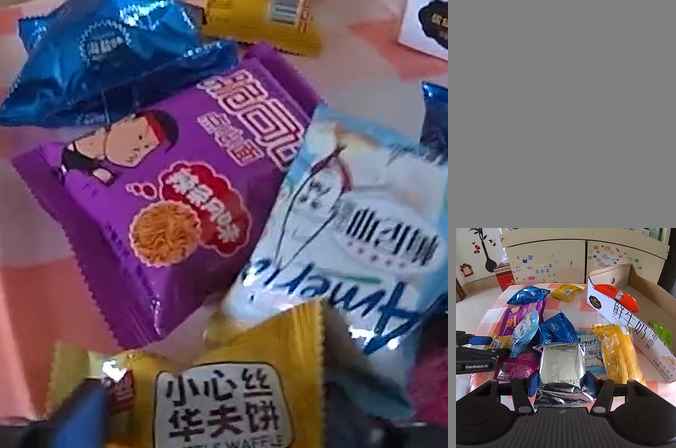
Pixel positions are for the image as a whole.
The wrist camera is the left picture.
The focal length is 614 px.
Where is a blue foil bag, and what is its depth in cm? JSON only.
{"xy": [113, 60], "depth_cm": 22.4}
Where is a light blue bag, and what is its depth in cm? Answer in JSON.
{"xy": [352, 224], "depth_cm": 16.7}
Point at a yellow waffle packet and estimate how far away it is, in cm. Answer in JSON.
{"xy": [220, 438], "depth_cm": 12.7}
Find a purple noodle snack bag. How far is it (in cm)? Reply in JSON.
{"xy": [155, 208], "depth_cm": 19.0}
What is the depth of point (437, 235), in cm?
15.6
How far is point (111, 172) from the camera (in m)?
0.20
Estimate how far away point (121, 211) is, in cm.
19.1
